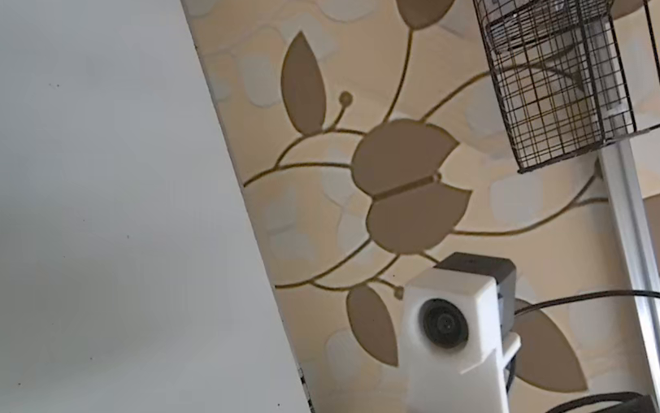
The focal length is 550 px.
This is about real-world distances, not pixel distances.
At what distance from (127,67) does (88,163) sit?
115mm

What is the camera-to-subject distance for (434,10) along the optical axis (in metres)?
0.65

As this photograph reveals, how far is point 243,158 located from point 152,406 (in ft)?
1.25

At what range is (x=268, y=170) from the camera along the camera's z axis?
739mm

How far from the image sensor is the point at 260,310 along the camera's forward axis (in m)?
0.61

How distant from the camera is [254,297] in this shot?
0.61 m

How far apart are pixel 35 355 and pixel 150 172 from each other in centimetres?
19.9

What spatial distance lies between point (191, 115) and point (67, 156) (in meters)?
0.18

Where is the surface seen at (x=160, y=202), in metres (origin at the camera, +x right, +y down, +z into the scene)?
(-0.149, 0.001, 0.522)

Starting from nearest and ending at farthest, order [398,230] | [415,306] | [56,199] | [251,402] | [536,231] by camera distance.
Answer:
[415,306]
[56,199]
[251,402]
[536,231]
[398,230]

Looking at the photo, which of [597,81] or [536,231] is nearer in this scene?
[597,81]

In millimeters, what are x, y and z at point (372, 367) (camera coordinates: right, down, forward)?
(58, 201, 702)

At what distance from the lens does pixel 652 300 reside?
546 mm

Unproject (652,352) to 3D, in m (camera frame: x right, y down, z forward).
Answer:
(0.354, 0.148, 0.544)

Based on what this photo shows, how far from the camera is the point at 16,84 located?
42.8cm

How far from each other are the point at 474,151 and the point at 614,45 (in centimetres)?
17.5

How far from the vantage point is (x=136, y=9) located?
0.58 m

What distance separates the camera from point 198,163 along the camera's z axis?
0.59 m

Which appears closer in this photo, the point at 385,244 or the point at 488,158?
the point at 488,158

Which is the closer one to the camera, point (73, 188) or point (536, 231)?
point (73, 188)

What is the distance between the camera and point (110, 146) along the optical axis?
1.599ft

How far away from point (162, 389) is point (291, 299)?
0.30 metres

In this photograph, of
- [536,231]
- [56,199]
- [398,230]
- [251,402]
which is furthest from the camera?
[398,230]
